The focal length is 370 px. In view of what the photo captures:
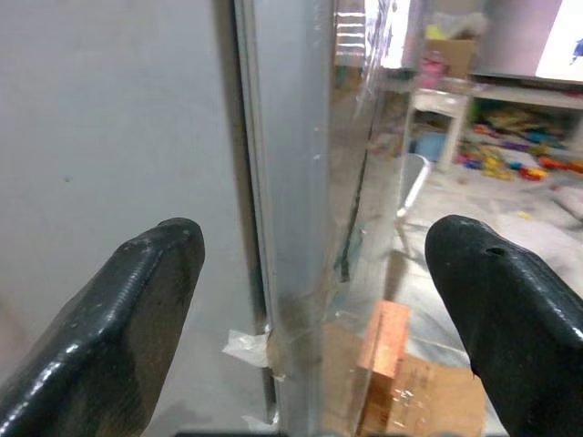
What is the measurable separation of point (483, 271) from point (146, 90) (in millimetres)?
160

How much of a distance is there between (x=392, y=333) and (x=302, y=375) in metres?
0.621

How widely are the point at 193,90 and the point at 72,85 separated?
7.9cm

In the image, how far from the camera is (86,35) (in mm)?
169

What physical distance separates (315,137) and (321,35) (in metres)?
0.041

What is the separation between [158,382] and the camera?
7.3 centimetres

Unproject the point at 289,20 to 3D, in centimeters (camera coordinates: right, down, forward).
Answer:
(-0.1, -7.3, 13.5)

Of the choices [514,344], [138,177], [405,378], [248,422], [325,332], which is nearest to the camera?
[514,344]

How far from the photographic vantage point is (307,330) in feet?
0.771

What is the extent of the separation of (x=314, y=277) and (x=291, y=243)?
1.06 inches

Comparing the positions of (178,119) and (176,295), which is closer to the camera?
(176,295)

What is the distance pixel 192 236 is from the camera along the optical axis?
9.1 cm

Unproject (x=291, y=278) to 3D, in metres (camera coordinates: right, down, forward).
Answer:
(-0.001, 0.034, 0.210)

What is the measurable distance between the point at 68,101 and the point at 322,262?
6.46 inches

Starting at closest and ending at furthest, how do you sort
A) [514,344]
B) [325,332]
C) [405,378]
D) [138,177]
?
[514,344] → [138,177] → [325,332] → [405,378]

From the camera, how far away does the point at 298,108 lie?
155 mm

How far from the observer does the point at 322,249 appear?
20.4 cm

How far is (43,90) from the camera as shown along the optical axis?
203mm

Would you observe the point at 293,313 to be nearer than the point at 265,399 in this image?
Yes

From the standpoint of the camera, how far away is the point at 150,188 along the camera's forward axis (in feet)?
0.682

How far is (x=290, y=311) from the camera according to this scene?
0.226 meters

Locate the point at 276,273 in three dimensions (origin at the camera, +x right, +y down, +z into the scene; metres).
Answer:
(-0.009, 0.032, 0.210)

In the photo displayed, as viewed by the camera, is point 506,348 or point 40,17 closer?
point 506,348
